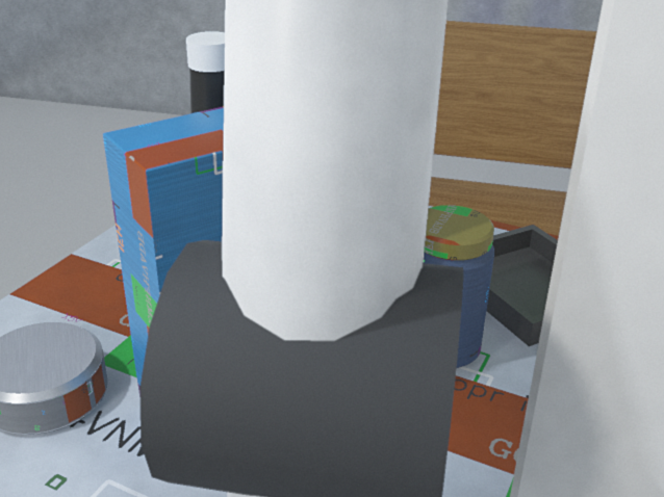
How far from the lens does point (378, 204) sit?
263mm

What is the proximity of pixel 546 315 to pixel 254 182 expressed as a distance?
0.125 m

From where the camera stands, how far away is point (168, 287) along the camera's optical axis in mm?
290

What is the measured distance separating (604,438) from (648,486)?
1.07 inches

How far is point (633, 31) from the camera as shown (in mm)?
241

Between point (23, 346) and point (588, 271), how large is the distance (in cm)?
40.1

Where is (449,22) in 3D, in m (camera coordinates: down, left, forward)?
(-0.509, -0.263, 1.772)

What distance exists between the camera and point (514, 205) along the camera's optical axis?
185.5cm

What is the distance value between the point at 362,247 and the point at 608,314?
9.6 centimetres

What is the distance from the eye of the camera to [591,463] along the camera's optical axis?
32.4 centimetres

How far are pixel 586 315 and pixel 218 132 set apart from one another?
234mm

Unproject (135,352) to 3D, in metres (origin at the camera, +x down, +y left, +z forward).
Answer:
(0.068, 0.128, 0.513)

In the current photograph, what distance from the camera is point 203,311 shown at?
0.283m

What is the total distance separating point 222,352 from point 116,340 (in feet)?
1.157

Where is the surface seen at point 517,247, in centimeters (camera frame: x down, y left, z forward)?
(-0.1, -17.0, 72.3)

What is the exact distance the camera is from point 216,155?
41.8 cm

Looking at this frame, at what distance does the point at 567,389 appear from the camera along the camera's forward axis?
1.022 ft

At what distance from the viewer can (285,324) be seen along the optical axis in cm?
27.3
